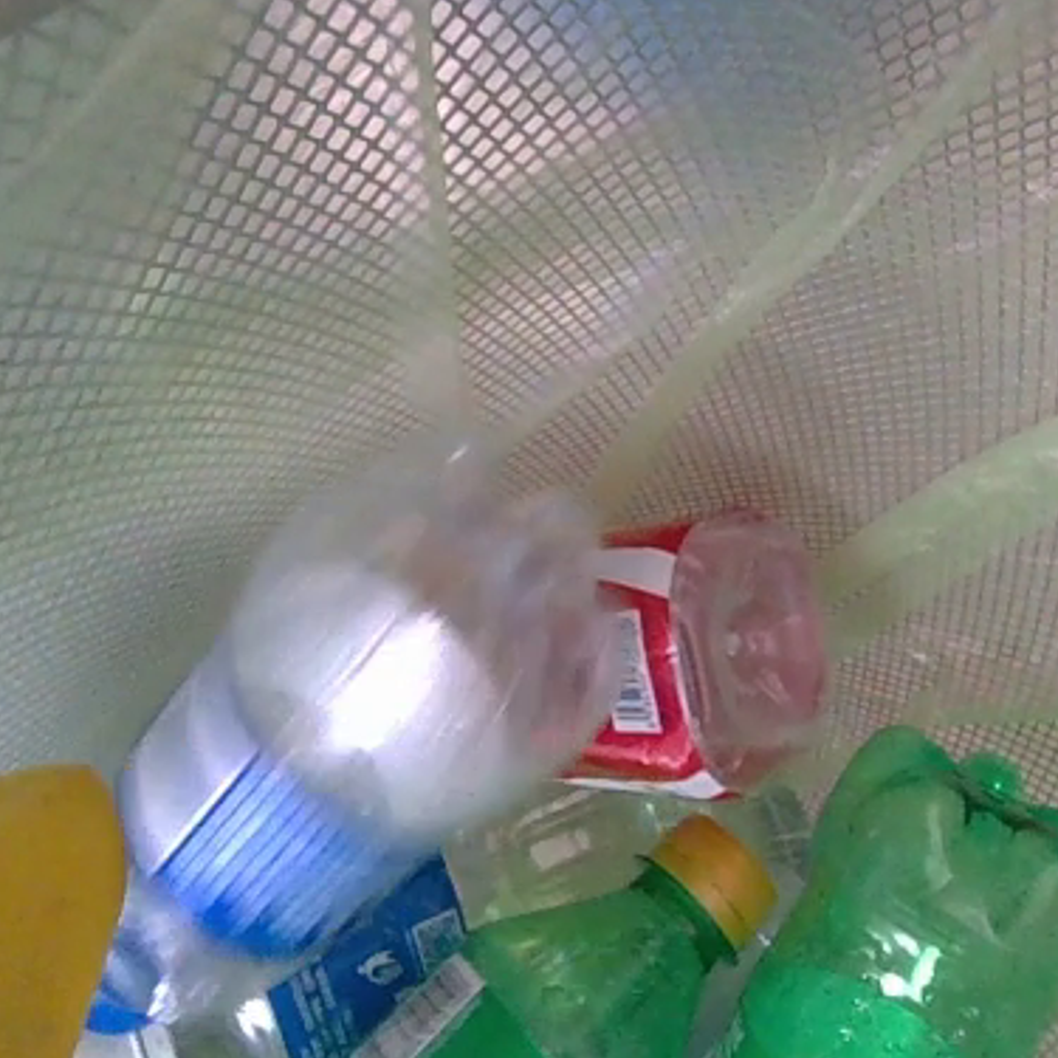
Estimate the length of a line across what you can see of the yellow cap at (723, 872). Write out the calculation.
Actual size ≈ 1.7 cm
Opposite edges: (695, 899), (746, 850)
Size in pixels = √((746 − 695)² + (899 − 850)²) = 71 px
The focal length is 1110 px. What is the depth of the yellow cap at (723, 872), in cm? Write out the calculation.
Distance from the camera = focal length × actual size / size in pixels = 1110 × 1.7 / 71 = 26.6 cm
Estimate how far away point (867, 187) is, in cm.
16.2
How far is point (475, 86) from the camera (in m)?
0.126
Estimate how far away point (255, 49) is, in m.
0.100
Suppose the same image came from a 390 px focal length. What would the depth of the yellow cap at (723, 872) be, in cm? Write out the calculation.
Distance from the camera = focal length × actual size / size in pixels = 390 × 1.7 / 71 = 9.3 cm
